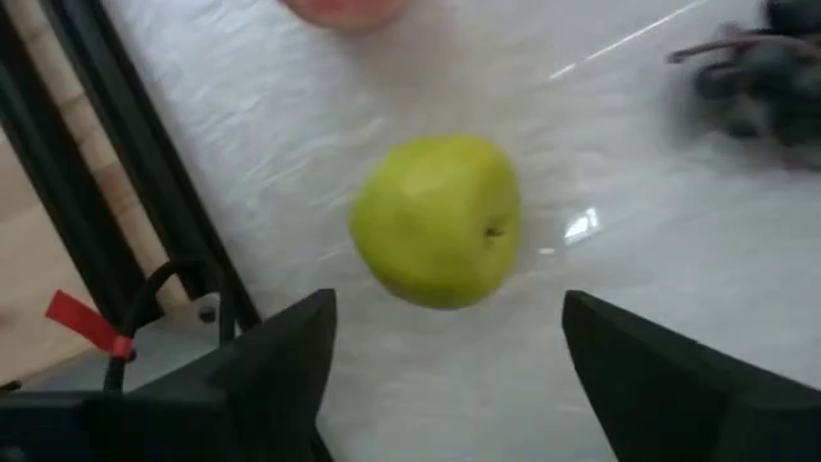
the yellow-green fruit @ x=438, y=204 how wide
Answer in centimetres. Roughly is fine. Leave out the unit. 7
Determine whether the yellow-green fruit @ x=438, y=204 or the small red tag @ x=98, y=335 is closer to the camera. yellow-green fruit
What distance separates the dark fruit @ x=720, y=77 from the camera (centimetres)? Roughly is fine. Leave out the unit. 18
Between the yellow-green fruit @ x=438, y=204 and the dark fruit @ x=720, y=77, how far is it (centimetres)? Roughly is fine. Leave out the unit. 14
